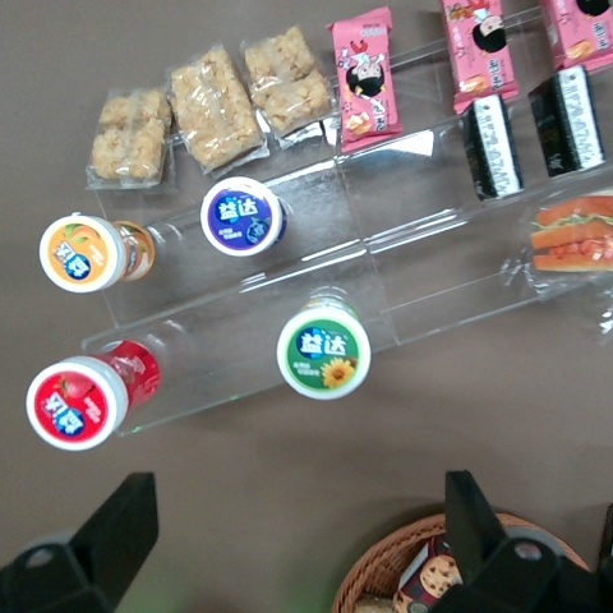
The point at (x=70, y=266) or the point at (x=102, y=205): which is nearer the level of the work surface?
point at (x=102, y=205)

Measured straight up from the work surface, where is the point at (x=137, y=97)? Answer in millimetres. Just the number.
24

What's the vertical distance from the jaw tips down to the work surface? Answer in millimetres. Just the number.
368

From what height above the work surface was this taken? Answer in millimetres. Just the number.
516

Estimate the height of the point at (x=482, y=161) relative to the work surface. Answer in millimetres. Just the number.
135

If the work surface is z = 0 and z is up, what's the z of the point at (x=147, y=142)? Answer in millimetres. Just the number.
51

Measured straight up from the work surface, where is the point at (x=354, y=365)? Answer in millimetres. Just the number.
230

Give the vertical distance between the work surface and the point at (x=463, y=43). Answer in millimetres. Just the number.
66

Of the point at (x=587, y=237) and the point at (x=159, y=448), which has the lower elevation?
point at (x=159, y=448)

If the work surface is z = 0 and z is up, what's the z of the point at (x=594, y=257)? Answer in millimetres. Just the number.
198

